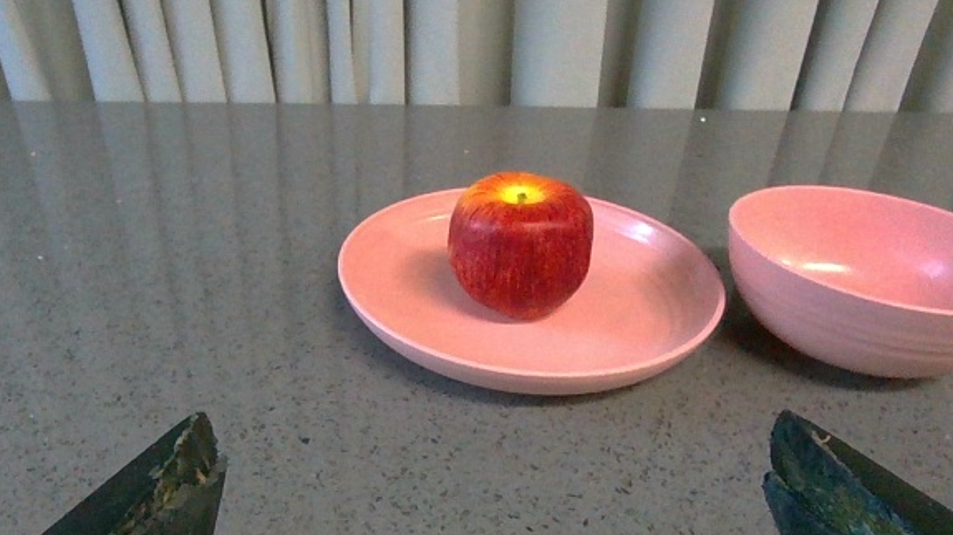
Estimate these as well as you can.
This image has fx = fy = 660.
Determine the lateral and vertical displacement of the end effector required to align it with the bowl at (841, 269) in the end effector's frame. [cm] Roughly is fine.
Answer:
Right: 23 cm / down: 11 cm.
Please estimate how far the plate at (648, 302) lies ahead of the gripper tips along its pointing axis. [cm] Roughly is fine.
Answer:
22 cm.
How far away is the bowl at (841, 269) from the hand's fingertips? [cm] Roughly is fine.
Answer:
35 cm.
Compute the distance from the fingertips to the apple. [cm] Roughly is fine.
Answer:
21 cm.
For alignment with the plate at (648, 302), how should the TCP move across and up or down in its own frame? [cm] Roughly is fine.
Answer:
Right: 11 cm / down: 11 cm.
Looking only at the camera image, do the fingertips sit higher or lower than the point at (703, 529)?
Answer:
Higher.
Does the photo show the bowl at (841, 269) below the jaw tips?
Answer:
No.
